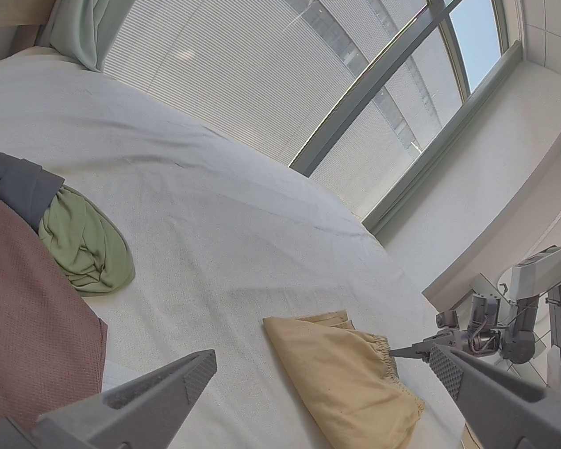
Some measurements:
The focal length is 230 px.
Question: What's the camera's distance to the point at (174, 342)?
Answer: 23.2 cm

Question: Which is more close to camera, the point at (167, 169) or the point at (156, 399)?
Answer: The point at (156, 399)

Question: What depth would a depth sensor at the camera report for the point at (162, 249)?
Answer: 32.4 cm

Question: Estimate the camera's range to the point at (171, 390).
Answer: 6.0 cm

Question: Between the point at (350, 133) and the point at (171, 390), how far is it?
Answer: 172.1 cm

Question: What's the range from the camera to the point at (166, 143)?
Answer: 59.9 cm

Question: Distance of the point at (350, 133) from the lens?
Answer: 153.9 cm

